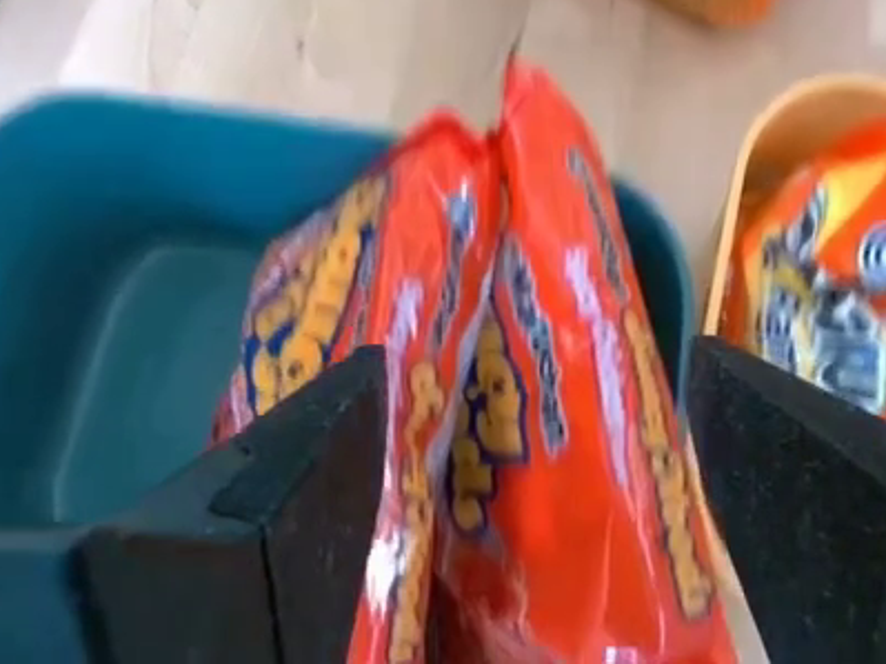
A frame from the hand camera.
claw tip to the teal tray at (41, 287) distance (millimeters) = 189
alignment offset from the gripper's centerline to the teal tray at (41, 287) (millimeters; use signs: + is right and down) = -144, 32
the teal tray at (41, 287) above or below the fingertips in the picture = above
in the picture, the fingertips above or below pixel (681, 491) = above
